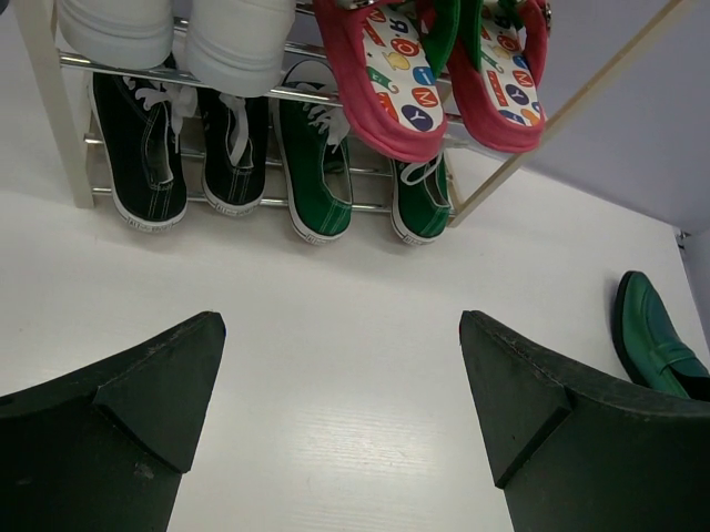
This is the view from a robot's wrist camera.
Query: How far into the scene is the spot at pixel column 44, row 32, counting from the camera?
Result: 0.271 m
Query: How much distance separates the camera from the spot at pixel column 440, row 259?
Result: 0.586 m
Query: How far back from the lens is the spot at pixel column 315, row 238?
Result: 0.478 m
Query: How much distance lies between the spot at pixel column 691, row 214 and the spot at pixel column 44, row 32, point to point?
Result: 0.979 m
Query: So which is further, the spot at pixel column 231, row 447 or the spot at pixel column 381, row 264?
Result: the spot at pixel column 381, row 264
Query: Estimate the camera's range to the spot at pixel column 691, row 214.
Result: 0.803 m
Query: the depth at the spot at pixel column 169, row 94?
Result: 0.395 m
